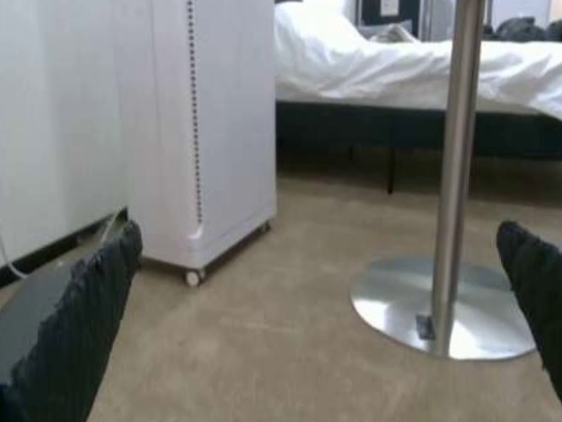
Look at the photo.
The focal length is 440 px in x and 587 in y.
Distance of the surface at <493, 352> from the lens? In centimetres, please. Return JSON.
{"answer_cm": 91.7}

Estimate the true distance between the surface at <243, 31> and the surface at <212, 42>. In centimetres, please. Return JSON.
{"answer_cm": 15.4}

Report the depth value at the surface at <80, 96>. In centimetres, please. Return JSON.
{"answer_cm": 144.9}

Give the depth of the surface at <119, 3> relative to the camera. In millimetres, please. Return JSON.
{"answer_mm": 1125}

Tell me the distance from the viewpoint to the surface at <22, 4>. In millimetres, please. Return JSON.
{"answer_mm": 1250}

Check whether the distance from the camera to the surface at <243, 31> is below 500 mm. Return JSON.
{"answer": false}

